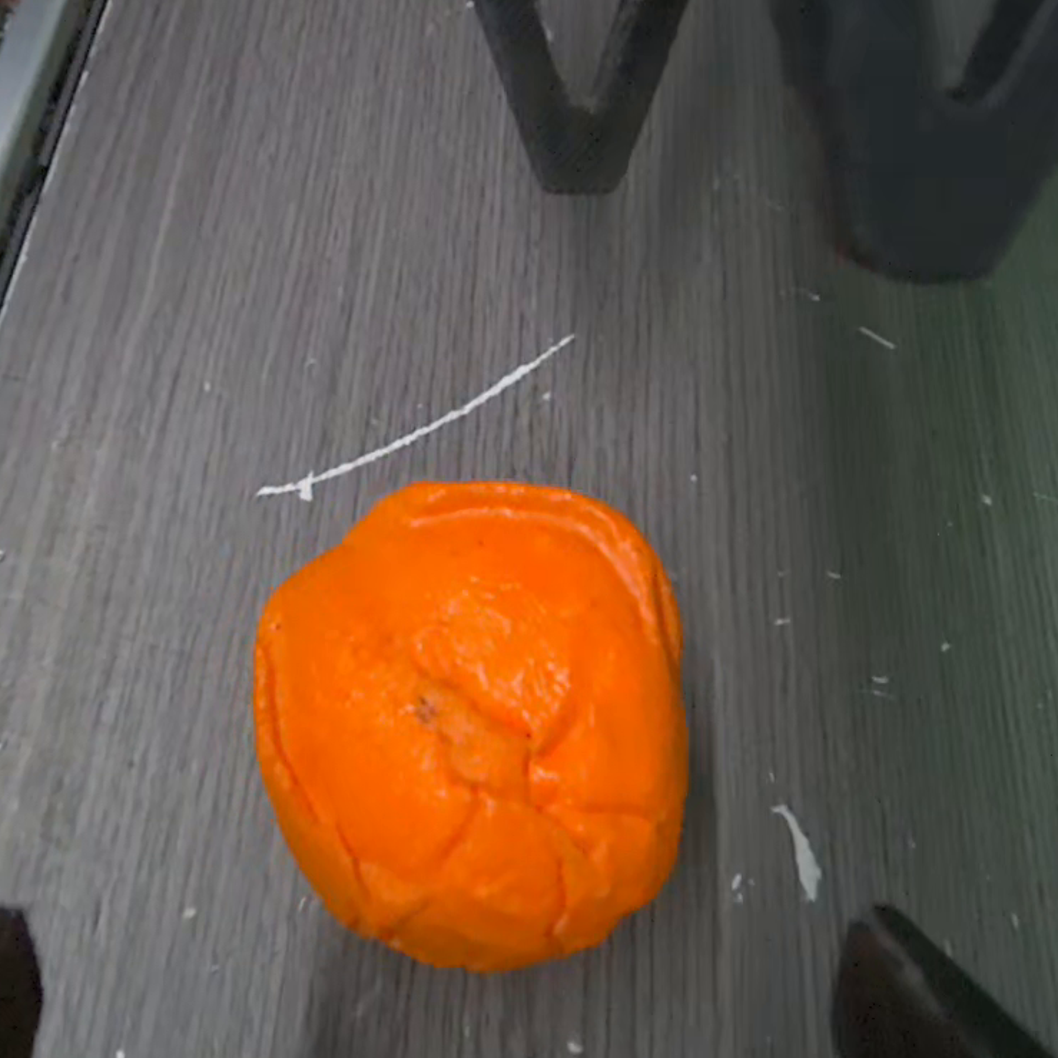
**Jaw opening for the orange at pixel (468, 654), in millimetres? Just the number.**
61

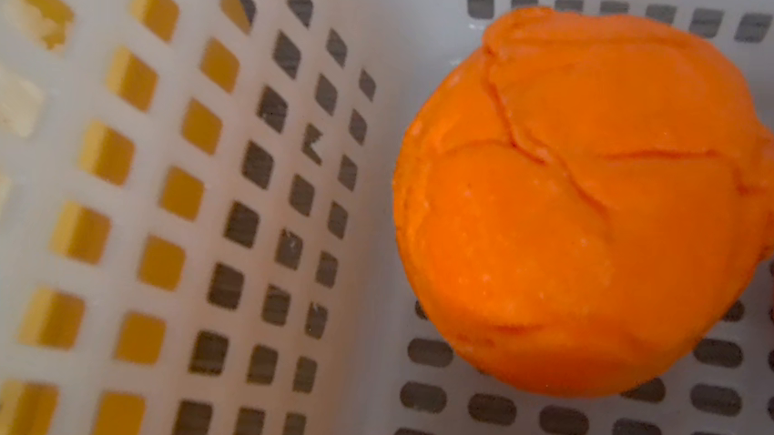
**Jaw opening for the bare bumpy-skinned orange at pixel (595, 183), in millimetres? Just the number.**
54

